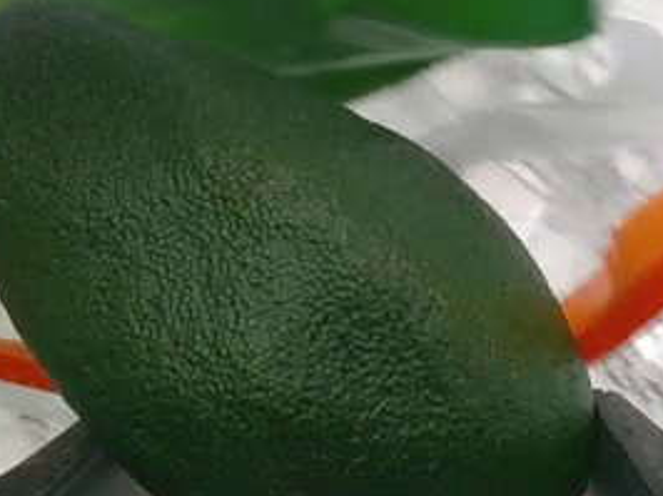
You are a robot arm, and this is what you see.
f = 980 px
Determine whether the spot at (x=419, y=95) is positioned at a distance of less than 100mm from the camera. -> No
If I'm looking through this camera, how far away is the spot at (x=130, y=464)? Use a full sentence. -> The spot at (x=130, y=464) lies at roughly 115mm from the camera.
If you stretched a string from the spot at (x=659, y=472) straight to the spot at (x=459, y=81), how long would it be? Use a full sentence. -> The segment joining the spot at (x=659, y=472) and the spot at (x=459, y=81) has a length of 242mm.
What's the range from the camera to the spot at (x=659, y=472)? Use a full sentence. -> From the lens, the spot at (x=659, y=472) is about 103mm away.
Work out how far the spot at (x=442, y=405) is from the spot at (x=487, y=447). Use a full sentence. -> distance from the spot at (x=442, y=405) to the spot at (x=487, y=447) is roughly 8mm
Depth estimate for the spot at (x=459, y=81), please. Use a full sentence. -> The range from the camera to the spot at (x=459, y=81) is 331mm.
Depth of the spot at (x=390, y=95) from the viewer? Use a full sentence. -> The z-distance from the camera to the spot at (x=390, y=95) is 326mm.
